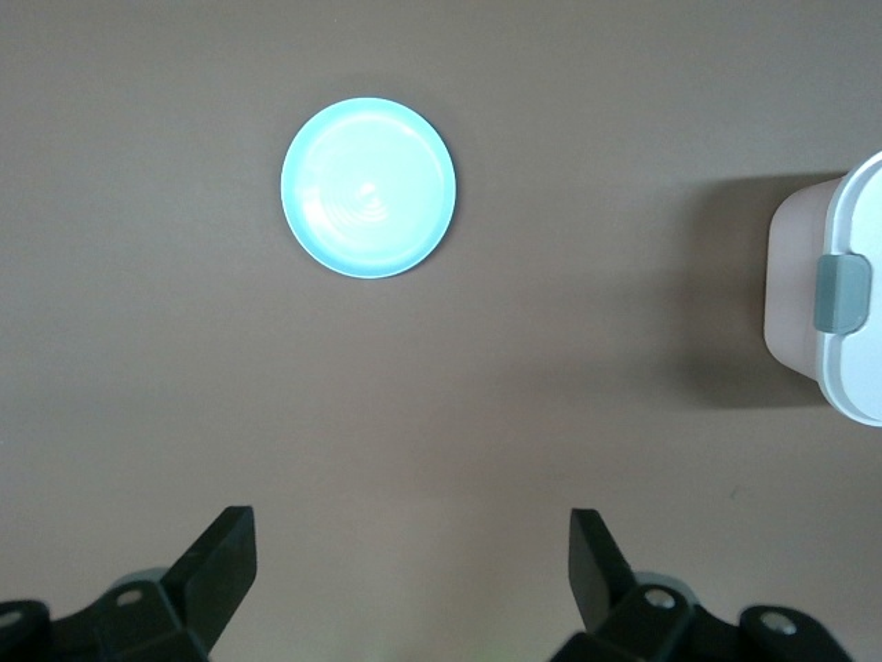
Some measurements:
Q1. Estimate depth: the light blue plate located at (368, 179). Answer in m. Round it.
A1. 0.57

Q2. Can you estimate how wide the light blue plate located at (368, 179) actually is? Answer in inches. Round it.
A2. 7

